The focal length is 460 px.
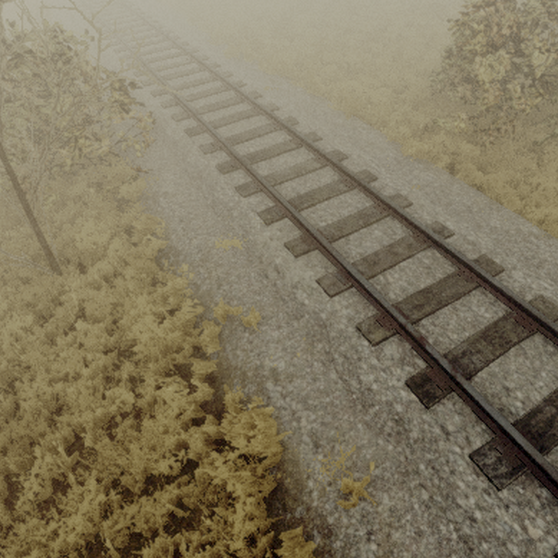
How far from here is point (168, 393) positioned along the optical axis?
652 cm

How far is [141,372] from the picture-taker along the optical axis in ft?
23.2

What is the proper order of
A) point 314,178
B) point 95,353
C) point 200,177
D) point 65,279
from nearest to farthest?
point 95,353 → point 65,279 → point 314,178 → point 200,177

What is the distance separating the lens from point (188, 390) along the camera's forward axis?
641 cm

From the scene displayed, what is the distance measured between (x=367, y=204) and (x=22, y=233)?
6928 mm

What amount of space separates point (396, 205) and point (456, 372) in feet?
10.9

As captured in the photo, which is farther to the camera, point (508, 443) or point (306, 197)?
point (306, 197)

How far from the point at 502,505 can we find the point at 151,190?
8.12 m

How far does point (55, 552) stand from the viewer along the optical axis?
212 inches

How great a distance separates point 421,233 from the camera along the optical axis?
7532 millimetres

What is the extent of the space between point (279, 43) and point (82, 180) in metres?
9.53

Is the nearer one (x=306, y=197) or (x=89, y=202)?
(x=306, y=197)

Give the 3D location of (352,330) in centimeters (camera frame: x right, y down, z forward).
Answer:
(102, 67, 645)

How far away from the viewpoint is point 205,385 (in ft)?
21.7

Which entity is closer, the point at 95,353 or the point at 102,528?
the point at 102,528

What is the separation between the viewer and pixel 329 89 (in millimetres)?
13281

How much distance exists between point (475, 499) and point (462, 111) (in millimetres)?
9223

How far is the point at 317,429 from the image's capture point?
5.73m

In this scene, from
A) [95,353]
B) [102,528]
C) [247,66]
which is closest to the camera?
[102,528]

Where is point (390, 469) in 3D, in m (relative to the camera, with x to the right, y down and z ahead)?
(1.24, 2.04, 5.32)

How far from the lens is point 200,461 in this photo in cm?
574

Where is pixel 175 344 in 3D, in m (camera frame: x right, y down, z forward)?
(-1.51, 0.93, 7.16)

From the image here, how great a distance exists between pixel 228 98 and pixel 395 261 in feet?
25.5
